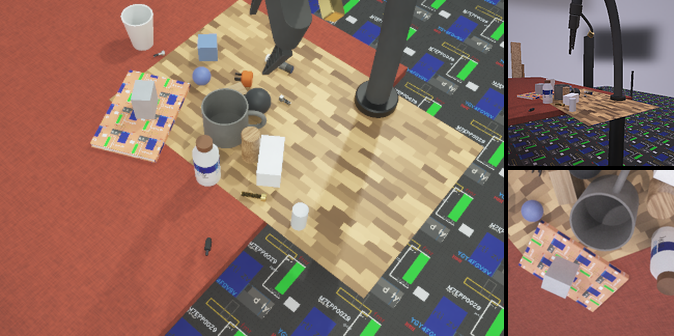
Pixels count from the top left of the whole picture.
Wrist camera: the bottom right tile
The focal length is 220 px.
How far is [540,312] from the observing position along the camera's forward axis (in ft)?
1.978

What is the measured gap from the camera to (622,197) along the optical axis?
0.286m

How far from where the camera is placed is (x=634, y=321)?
525 millimetres

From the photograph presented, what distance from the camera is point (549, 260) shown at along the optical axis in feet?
1.521

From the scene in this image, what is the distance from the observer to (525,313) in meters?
0.626

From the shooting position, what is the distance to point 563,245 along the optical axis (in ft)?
1.413

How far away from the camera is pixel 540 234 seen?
42.8cm

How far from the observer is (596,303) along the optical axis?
0.504 metres

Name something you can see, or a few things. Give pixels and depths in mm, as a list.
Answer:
- bottle (668,260): 304 mm
- mug (606,212): 376 mm
- cylinder (661,199): 268 mm
